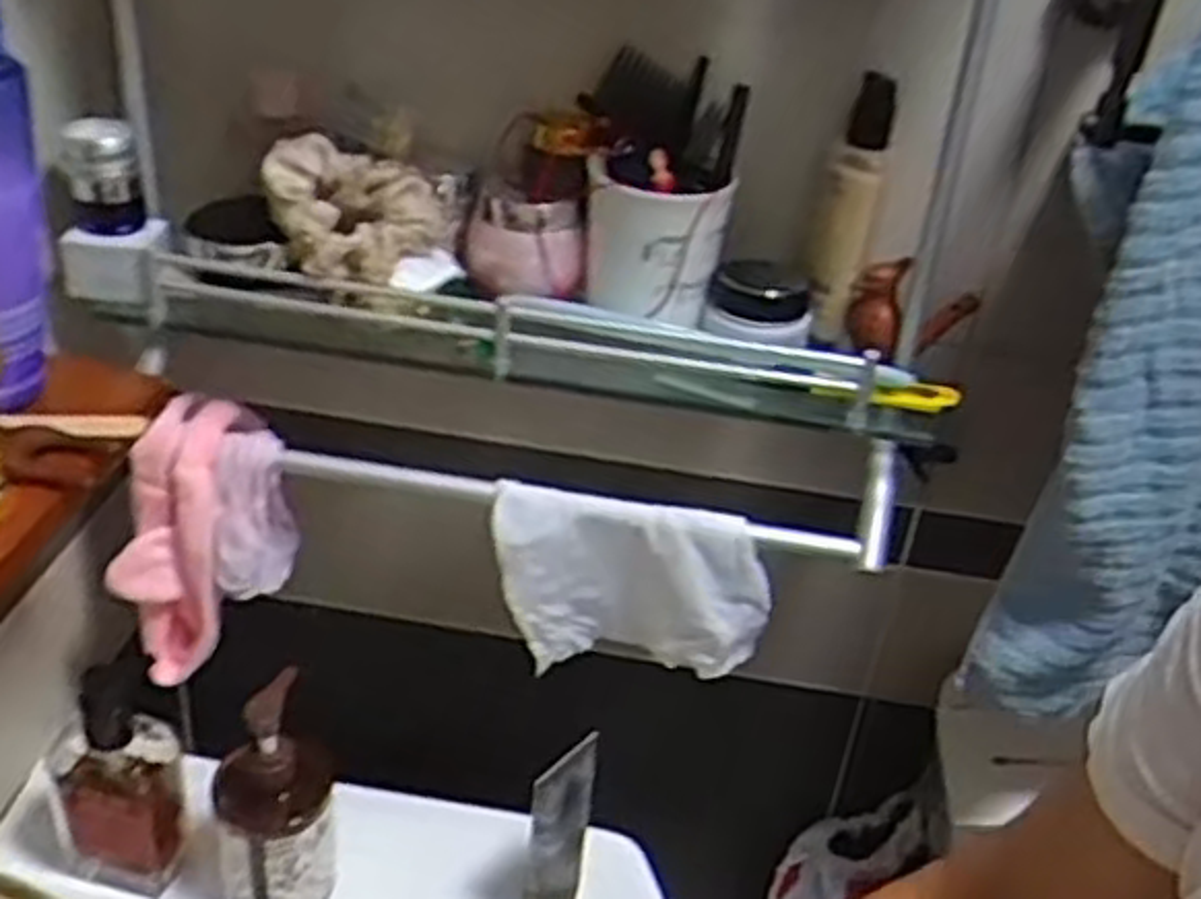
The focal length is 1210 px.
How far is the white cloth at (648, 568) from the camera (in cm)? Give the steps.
Edges: (499, 582), (769, 582)
Physical span: about 16.3 cm
Span in pixels = 769 - 499 = 270 px
Depth = focal length * physical span / span in pixels = 1210 * 16.3 / 270 = 73.0 cm
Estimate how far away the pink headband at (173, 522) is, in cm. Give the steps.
Edges: (187, 393), (160, 686)
Physical span: about 18.5 cm
Span in pixels = sqrt((187 - 160)^2 + (686 - 393)^2) = 294 px
Depth = focal length * physical span / span in pixels = 1210 * 18.5 / 294 = 76.1 cm
